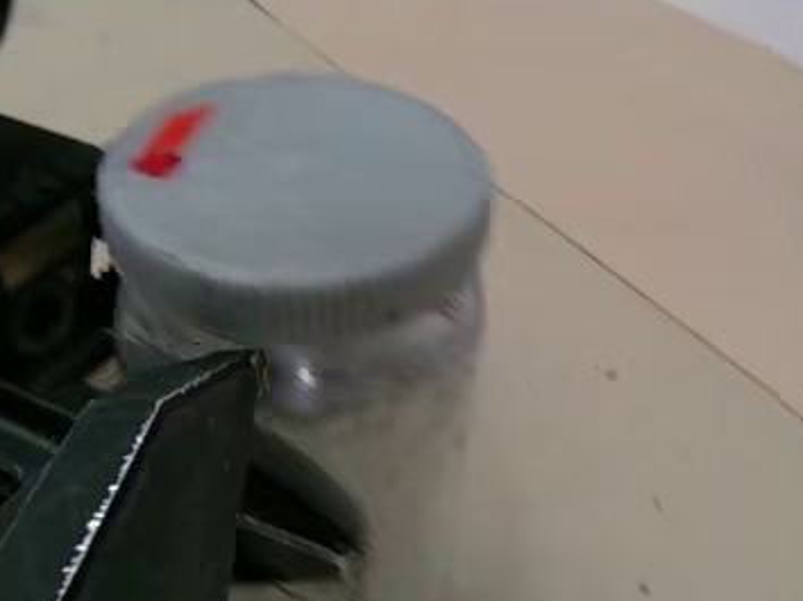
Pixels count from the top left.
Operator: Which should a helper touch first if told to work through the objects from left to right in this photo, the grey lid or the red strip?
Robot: the red strip
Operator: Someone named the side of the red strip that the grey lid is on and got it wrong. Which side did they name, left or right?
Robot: left
